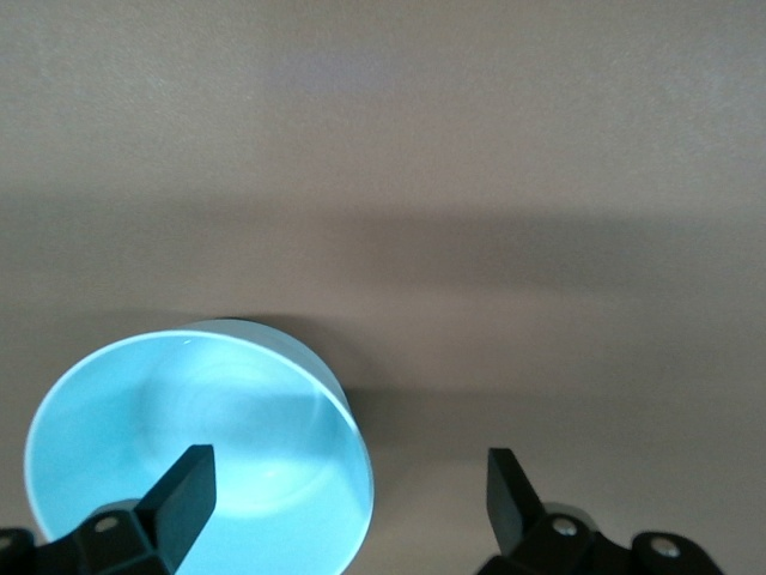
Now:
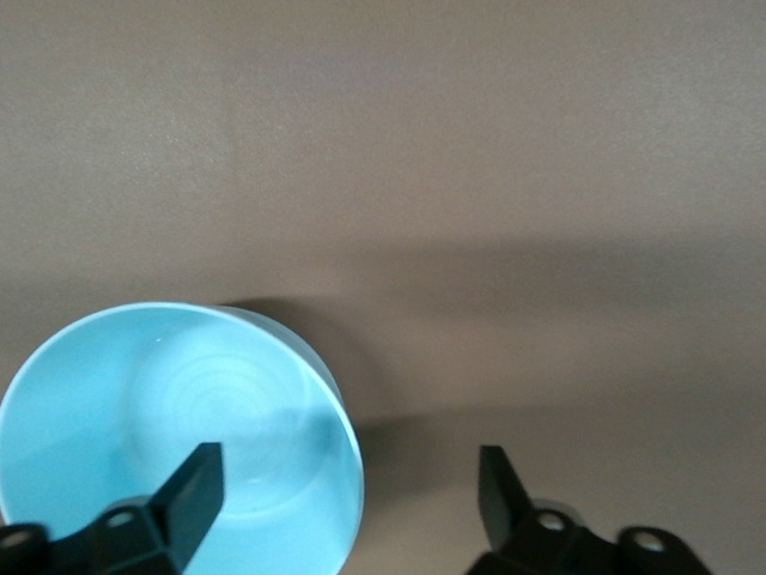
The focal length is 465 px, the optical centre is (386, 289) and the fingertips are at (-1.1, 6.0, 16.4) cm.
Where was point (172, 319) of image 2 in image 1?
[186, 338]
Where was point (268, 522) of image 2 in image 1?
[282, 511]
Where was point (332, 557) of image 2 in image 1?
[343, 549]
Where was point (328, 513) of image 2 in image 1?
[338, 503]
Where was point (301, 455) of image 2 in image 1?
[309, 450]
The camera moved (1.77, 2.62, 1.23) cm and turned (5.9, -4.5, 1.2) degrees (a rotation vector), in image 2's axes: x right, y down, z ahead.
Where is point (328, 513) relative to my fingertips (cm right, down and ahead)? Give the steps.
In image 1: (338, 503)
Lens distortion: small
Corrected for the turn = (338, 503) rotated by (-5.9, 4.5, -1.2) degrees = (378, 564)
Shift in y = 564 - 513 = 51 px
Pixels from centre = 564 - 289 = 275 px
Depth = (focal length * move down - pixels from centre * move ahead) / shift = (465 * 2.62 - 275 * 1.23) / 51 = (1218.3 - 338.25) / 51 = 880.05 / 51 = 17.3 cm
Right of the camera = (x - centre x) * depth / focal length = (328 - 386) * 17.3 / 465 = -2.2 cm
Down from the camera = (y - centre y) * depth / focal length = (513 - 289) * 17.3 / 465 = 8.3 cm
Offset = (right, down, depth) - fingertips = (-2.2, 8.3, 17.3) - (-1.1, 6.0, 16.4) = (-1.1, 2.3, 0.9) cm
If I closed now, would that point be between the fingertips? no
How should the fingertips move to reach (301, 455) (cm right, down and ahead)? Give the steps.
In image 1: (309, 450)
Lens distortion: small
Corrected for the turn = (309, 450) rotated by (-5.9, 4.5, -1.2) degrees = (348, 505)
Shift in y = 505 - 455 = 50 px
Pixels from centre = 505 - 289 = 216 px
Depth = (focal length * move down - pixels from centre * move ahead) / shift = (465 * 2.62 - 216 * 1.23) / 50 = (1218.3 - 265.68) / 50 = 952.62 / 50 = 19.1 cm
Right of the camera = (x - centre x) * depth / focal length = (301 - 386) * 19.1 / 465 = -3.5 cm
Down from the camera = (y - centre y) * depth / focal length = (455 - 289) * 19.1 / 465 = 6.8 cm
Offset = (right, down, depth) - fingertips = (-3.5, 6.8, 19.1) - (-1.1, 6.0, 16.4) = (-2.4, 0.8, 2.7) cm
If I closed now, would that point be between the fingertips? no
